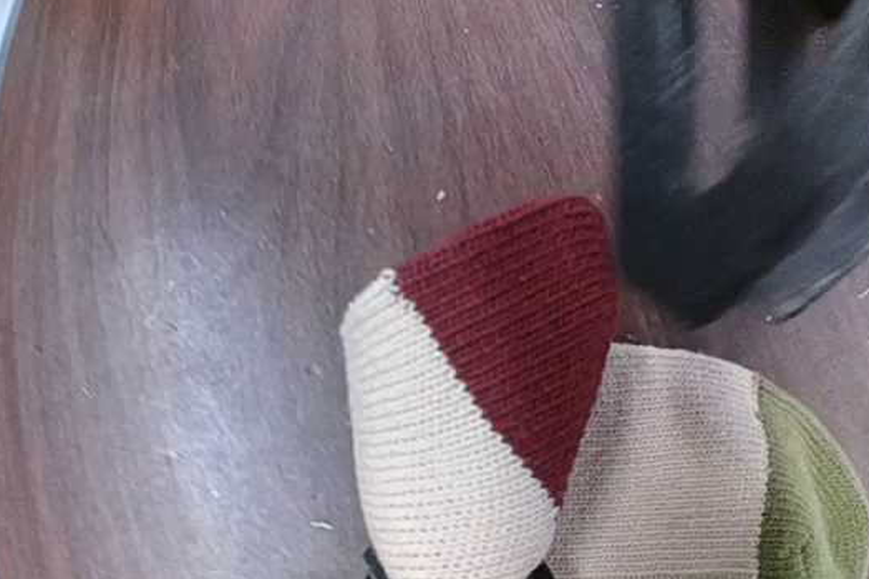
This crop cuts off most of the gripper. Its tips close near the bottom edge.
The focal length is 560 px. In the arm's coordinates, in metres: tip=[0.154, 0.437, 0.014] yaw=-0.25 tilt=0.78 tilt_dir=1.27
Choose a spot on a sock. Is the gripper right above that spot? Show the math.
Sock: pixel (478, 344)
Where the gripper would land: (460, 576)
Gap right in the picture ~ 0.001 m
Gap up in the picture ~ 0.036 m
Picture right, in the arm's axes = (cos(yaw), sin(yaw)) = (cos(-0.25), sin(-0.25)) = (0.969, -0.247)
Picture up, in the arm's axes = (-sin(yaw), cos(yaw)) = (0.247, 0.969)
Move = gap right * picture right + gap up * picture up = 0.001 * (0.969, -0.247) + 0.036 * (0.247, 0.969) = (0.010, 0.035) m
Target = tip + move = (0.154, 0.437) + (0.010, 0.035) = (0.164, 0.472) m
Length of the move = sqrt(0.010**2 + 0.035**2) = 0.036 m
Lined up (within 0.02 m)? 0.036 >= 0.02, so no
